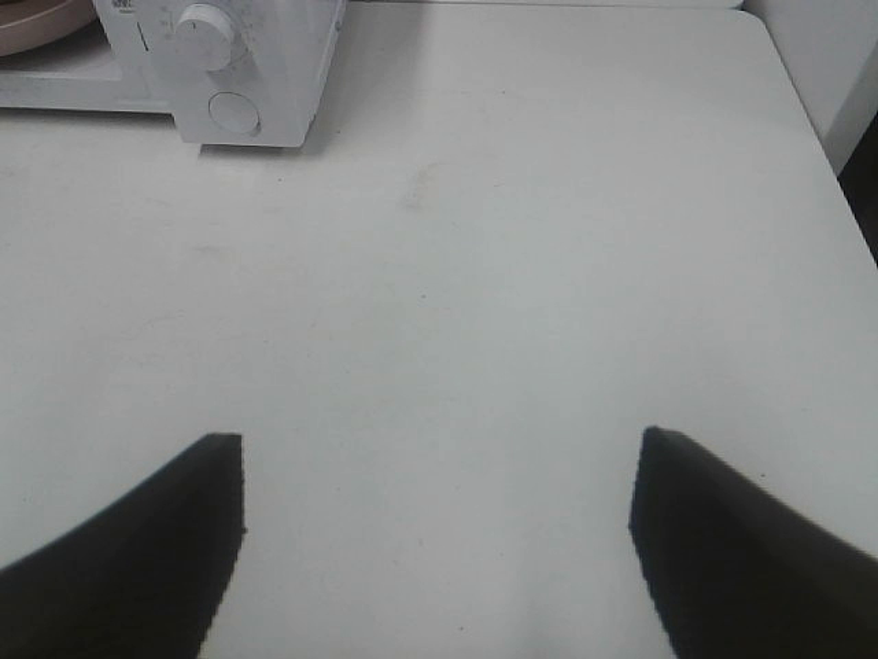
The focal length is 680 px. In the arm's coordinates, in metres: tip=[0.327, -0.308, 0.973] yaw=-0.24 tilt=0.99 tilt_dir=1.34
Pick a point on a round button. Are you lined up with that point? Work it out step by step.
Round button: pixel (233, 110)
Where the gripper would land if lowered straight down: below the picture
Error right in the picture ~ -0.139 m
Error up in the picture ~ 0.352 m
Picture right, in the arm's axes = (cos(yaw), sin(yaw)) = (cos(-0.24), sin(-0.24)) = (0.971, -0.238)
Picture up, in the arm's axes = (-sin(yaw), cos(yaw)) = (0.238, 0.971)
Move = error right * picture right + error up * picture up = -0.139 * (0.971, -0.238) + 0.352 * (0.238, 0.971) = (-0.051, 0.375) m
Target = tip + move = (0.327, -0.308) + (-0.051, 0.375) = (0.276, 0.067) m
Distance to move = sqrt((-0.051)**2 + 0.375**2) = 0.378 m
Lined up (within 0.02 m)? 0.378 >= 0.02, so no
